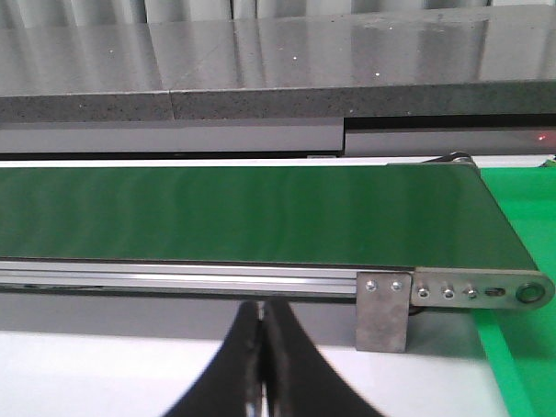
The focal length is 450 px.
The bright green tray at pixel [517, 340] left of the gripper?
No.
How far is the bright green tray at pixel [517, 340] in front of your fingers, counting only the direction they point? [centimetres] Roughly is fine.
16 centimetres.
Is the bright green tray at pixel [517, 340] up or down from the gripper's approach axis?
Down.
